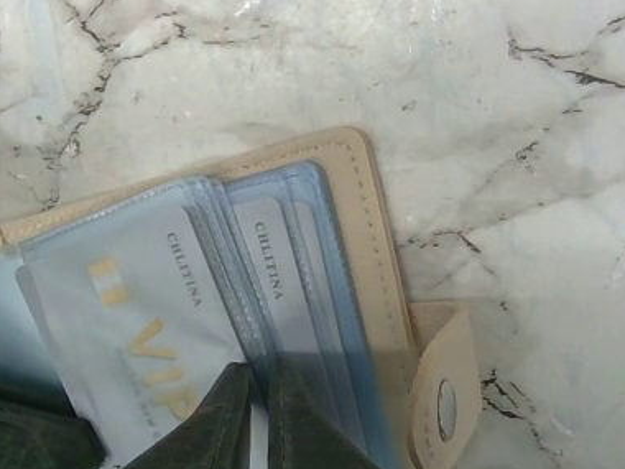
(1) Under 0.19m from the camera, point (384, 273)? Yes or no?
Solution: Yes.
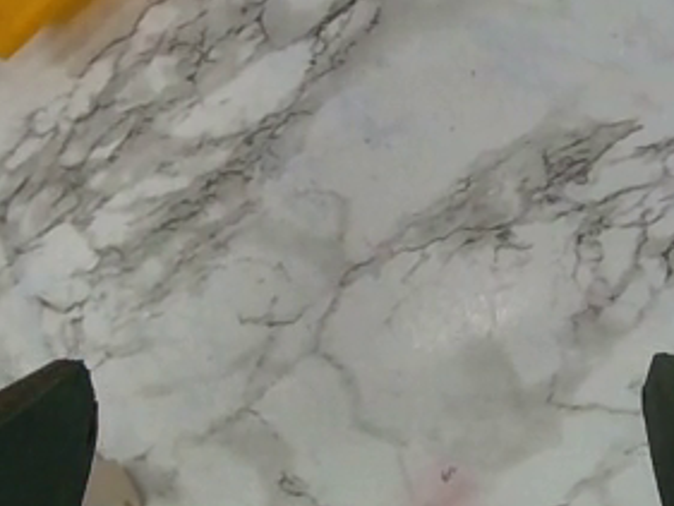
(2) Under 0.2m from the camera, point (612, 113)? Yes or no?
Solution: No.
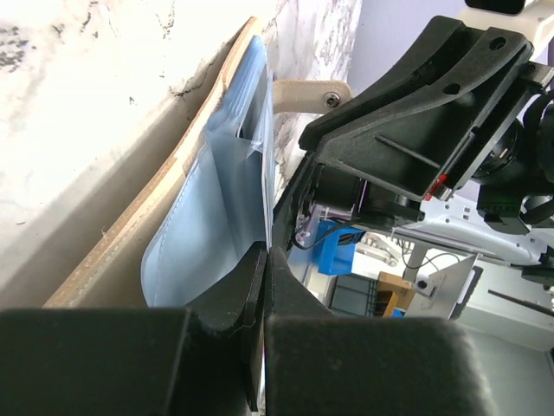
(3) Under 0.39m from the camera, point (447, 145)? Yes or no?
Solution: Yes.
